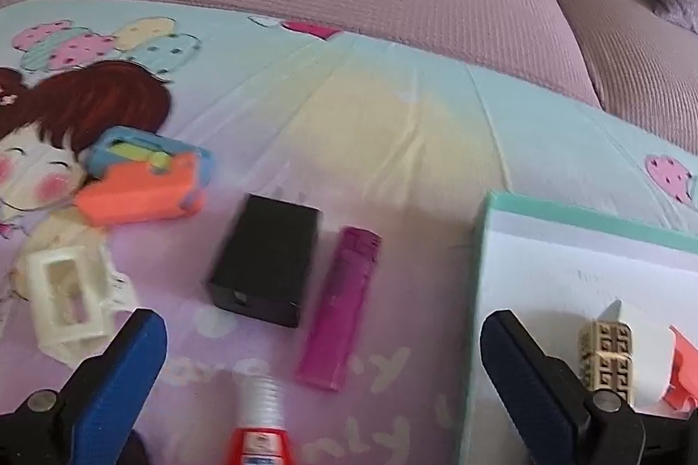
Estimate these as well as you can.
The width across the black box at <263, 265> works out to 3.9 centimeters.
The width across the purple lighter works out to 2.0 centimeters.
From the lens, the cartoon-print cloth is about 25.1 centimeters away.
